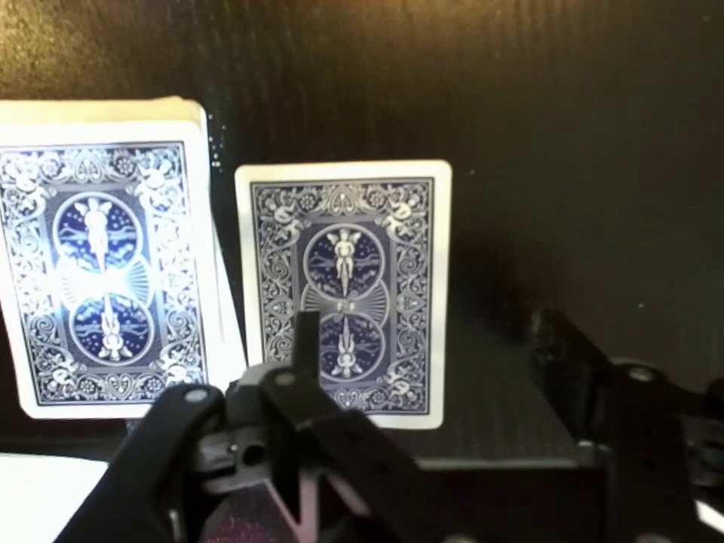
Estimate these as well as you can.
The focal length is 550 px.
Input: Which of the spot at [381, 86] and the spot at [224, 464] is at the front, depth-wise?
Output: The spot at [224, 464] is nearer the lens.
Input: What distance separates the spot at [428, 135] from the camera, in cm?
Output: Looks like 16.3 centimetres.
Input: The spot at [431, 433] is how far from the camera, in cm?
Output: Approximately 19.2 centimetres.
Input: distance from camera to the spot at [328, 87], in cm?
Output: 15.7 centimetres from the camera.
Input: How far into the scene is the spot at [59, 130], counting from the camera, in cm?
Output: 14.8 centimetres, roughly.
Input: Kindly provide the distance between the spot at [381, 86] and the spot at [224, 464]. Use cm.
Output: Roughly 10.9 centimetres in a straight line.
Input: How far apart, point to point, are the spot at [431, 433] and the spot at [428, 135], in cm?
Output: That's roughly 10.0 centimetres.
